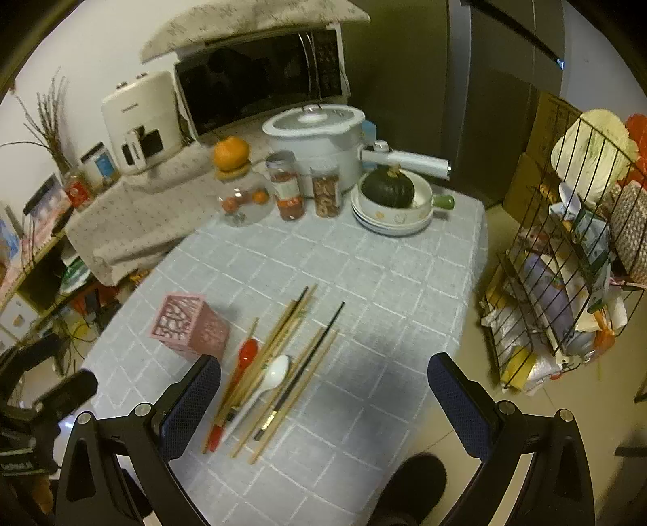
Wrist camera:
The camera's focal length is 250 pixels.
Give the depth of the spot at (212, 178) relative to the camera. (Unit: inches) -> 26.4 in, roughly.
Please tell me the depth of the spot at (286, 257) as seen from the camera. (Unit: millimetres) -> It's 471 mm away.
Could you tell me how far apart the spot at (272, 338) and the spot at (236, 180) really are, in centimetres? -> Roughly 33.8 cm in a straight line.
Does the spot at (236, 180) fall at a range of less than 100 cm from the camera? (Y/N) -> Y
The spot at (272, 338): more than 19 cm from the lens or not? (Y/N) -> Y
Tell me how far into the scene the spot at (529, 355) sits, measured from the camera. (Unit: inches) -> Maybe 13.6 in.
